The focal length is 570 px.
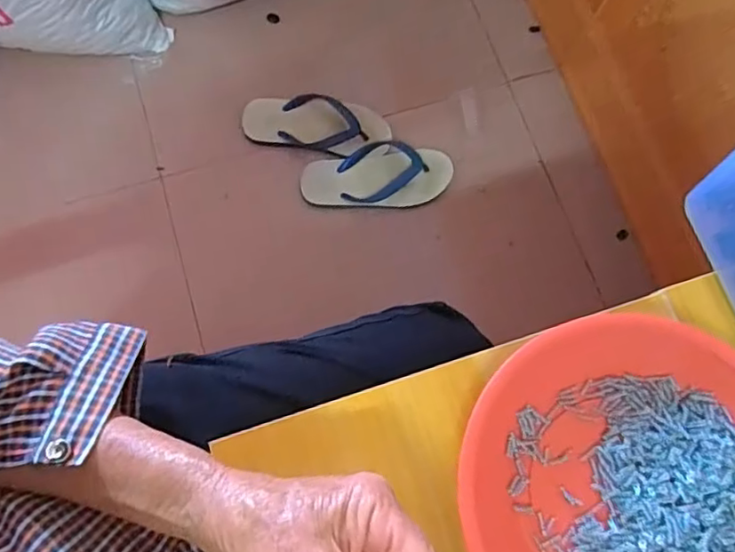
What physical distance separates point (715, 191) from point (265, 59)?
2.611 feet

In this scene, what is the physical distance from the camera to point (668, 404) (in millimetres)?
348

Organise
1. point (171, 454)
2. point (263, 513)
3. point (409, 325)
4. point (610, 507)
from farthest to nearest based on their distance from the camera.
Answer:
point (409, 325), point (610, 507), point (171, 454), point (263, 513)

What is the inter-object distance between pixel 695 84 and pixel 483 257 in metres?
0.36

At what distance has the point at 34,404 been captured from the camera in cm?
30.7

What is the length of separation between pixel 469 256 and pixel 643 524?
62.5cm

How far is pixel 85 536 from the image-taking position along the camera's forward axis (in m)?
0.32

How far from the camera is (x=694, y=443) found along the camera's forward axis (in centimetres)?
33.9

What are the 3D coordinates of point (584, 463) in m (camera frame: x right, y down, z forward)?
(0.125, 0.109, 0.341)

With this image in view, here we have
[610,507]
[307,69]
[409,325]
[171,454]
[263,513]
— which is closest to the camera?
[263,513]

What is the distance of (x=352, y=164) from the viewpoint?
88.8 centimetres

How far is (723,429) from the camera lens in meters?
0.34

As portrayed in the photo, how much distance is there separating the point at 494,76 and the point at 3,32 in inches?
29.79

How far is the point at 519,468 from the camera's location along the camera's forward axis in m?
0.34

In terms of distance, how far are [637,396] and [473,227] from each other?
1.909 feet

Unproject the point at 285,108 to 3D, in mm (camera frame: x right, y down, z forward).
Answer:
(-131, -267, 901)

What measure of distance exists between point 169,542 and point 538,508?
8.93 inches

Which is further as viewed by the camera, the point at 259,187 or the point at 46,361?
the point at 259,187

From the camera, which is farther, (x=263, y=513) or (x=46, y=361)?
(x=46, y=361)

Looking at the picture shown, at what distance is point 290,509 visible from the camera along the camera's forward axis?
10.58 inches

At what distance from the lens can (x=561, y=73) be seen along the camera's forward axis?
95.1 cm

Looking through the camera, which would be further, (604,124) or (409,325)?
(604,124)

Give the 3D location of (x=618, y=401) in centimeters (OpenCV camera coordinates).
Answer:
(14.9, 7.4, 35.0)
